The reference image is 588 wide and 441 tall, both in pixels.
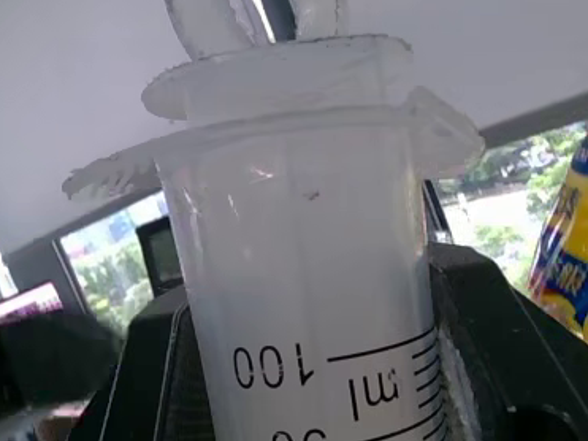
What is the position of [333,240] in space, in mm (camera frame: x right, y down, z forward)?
(5, 2, 76)

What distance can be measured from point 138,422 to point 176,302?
24 mm

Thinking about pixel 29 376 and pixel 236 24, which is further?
pixel 29 376

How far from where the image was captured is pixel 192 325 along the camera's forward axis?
0.280 ft

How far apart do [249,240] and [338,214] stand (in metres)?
0.01

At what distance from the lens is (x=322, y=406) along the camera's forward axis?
0.08 m

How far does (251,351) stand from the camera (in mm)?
77

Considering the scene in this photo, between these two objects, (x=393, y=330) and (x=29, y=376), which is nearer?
(x=393, y=330)

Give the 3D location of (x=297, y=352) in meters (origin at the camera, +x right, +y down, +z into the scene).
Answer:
(0.000, 0.016, 0.075)

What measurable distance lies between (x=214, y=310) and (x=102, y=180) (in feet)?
0.08

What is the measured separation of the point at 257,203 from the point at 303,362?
2.0 cm

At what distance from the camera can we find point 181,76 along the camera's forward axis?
7.9 centimetres

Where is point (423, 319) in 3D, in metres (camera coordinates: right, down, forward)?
(0.017, 0.013, 0.081)

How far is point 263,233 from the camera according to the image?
0.08 m

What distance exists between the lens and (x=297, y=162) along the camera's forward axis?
0.247 feet

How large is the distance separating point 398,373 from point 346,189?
0.02 metres

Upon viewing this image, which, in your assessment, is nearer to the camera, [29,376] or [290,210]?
[290,210]

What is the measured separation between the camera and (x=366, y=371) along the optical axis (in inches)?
3.02

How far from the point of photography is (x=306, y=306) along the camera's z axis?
2.97 inches

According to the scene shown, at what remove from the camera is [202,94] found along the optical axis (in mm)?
79
